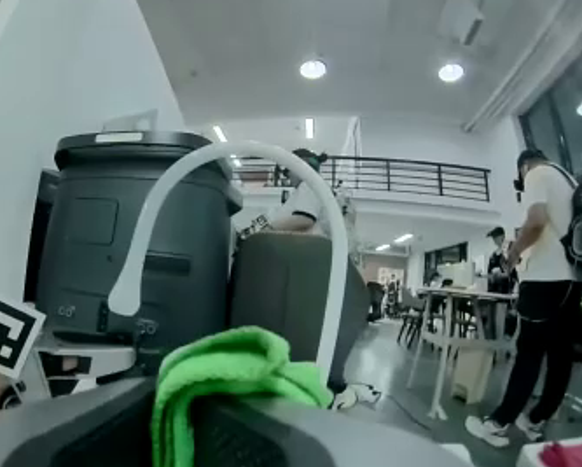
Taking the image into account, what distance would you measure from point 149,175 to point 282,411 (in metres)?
0.641

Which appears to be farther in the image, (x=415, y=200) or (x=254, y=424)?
(x=415, y=200)

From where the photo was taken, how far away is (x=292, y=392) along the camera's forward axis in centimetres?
9.2

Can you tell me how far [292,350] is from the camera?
75.0 cm

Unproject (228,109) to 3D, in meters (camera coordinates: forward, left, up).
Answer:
(5.841, 1.290, 2.916)

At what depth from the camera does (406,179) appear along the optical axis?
5729 mm

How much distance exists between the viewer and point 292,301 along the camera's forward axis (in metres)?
0.746

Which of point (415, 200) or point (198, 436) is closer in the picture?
point (198, 436)

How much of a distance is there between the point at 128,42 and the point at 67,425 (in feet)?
9.535

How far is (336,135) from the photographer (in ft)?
20.377

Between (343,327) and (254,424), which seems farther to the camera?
(343,327)

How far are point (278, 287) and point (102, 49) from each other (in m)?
2.287

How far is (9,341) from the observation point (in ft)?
0.382

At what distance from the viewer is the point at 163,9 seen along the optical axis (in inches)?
132.97

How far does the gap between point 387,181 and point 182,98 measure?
4724 mm

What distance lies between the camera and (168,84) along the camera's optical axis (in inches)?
104.63

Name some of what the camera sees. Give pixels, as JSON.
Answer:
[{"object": "green cloth", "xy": [221, 364]}]

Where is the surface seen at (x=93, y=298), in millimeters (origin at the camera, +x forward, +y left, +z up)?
(497, 460, -157)
